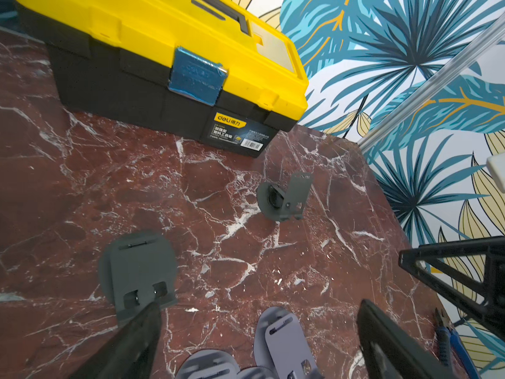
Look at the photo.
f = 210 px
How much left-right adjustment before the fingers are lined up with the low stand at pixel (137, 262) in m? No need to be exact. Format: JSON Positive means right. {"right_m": -0.14}
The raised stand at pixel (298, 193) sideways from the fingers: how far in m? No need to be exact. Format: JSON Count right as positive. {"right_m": 0.07}
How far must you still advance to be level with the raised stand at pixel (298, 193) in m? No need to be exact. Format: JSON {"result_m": 0.27}
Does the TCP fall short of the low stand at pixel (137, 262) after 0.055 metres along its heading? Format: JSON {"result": true}
